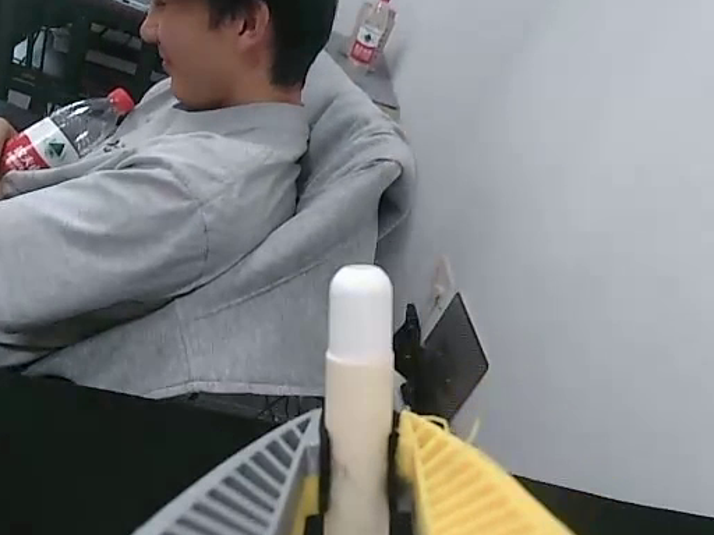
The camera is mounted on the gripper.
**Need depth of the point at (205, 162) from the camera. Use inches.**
23.1

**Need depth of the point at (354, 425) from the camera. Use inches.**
5.1

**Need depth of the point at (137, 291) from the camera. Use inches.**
24.1

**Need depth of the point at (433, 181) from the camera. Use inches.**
57.9

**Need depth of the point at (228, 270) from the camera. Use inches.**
24.9

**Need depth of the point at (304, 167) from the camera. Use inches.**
26.1

